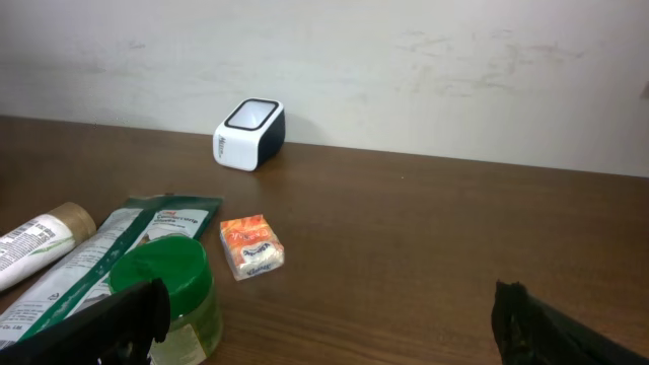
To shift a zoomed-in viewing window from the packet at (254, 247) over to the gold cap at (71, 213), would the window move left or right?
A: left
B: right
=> A
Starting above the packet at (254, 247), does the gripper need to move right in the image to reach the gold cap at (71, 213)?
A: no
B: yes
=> A
